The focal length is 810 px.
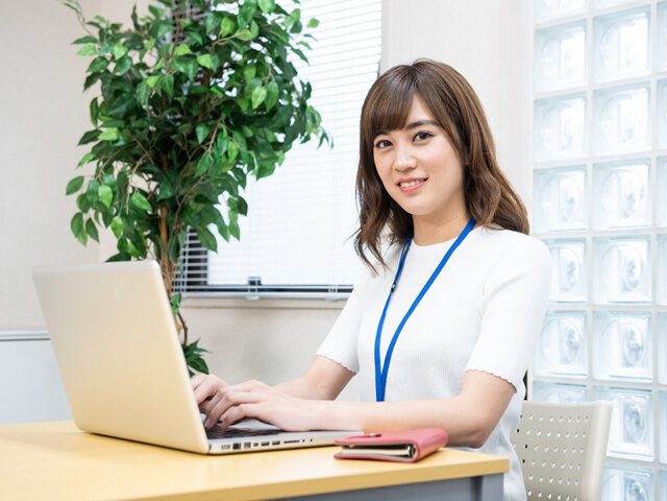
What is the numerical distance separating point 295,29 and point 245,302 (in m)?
1.19

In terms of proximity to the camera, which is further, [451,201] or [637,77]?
[637,77]

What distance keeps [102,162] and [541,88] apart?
5.52ft

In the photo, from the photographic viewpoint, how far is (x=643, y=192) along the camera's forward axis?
237 cm

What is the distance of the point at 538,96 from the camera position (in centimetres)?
260

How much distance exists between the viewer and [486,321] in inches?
59.7

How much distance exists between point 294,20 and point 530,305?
69.1 inches

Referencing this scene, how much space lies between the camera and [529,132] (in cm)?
261

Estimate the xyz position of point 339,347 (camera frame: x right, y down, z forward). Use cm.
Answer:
(1, 22, 186)

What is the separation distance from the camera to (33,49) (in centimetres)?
388

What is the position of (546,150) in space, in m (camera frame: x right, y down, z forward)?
(0.68, -0.32, 2.59)

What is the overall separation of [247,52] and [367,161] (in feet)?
4.11

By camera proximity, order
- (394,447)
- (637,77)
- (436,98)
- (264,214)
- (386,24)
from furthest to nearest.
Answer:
(264,214) → (386,24) → (637,77) → (436,98) → (394,447)

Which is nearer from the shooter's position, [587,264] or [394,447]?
[394,447]

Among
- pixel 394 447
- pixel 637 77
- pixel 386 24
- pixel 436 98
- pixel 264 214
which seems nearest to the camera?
pixel 394 447

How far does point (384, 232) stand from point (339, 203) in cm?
125

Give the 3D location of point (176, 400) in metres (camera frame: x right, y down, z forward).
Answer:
(-0.21, 0.20, 1.09)

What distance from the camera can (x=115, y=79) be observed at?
299cm

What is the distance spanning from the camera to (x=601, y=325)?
2457 mm

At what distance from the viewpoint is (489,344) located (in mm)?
1458

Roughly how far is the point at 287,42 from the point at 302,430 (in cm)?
194

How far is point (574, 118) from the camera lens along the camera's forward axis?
2541mm

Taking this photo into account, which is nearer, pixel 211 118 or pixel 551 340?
pixel 551 340
